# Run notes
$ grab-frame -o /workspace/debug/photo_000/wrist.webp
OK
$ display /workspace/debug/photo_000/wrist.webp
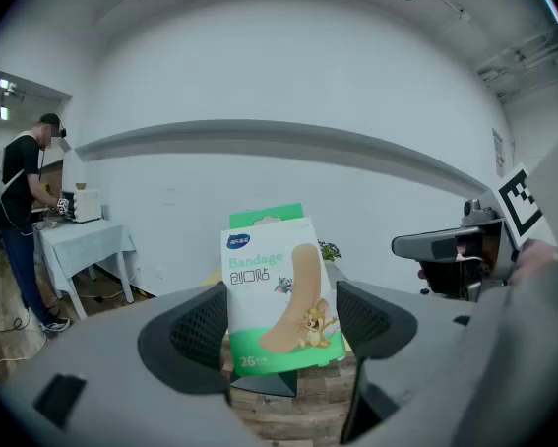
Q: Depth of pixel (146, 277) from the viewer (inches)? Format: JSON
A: {"answer_in": 39.9}
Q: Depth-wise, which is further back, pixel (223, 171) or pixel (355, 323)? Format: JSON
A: {"answer": "pixel (223, 171)"}
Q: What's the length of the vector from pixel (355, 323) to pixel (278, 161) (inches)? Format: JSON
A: {"answer_in": 34.4}
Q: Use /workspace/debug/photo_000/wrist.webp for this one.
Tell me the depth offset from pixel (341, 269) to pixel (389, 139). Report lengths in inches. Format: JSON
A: {"answer_in": -12.6}
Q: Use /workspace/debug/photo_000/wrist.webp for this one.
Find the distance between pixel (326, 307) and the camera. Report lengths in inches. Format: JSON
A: {"answer_in": 3.3}
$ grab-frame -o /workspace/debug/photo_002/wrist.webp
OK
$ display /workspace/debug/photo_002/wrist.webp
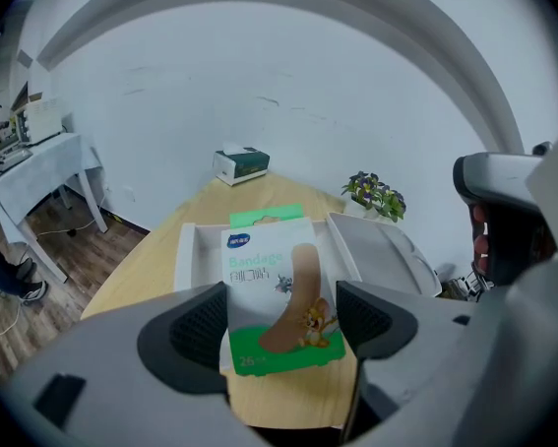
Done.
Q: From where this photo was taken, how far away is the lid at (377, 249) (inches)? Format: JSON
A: {"answer_in": 9.4}
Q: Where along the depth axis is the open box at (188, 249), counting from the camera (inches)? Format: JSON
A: {"answer_in": 6.1}
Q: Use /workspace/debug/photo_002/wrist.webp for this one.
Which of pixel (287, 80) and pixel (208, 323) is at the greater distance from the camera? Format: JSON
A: {"answer": "pixel (287, 80)"}
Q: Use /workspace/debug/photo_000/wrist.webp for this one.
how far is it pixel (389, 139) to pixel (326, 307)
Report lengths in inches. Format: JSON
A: {"answer_in": 37.3}
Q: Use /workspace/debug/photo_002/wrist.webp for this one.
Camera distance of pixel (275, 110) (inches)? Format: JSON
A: {"answer_in": 16.0}
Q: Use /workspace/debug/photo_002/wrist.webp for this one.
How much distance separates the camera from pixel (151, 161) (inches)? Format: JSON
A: {"answer_in": 21.1}
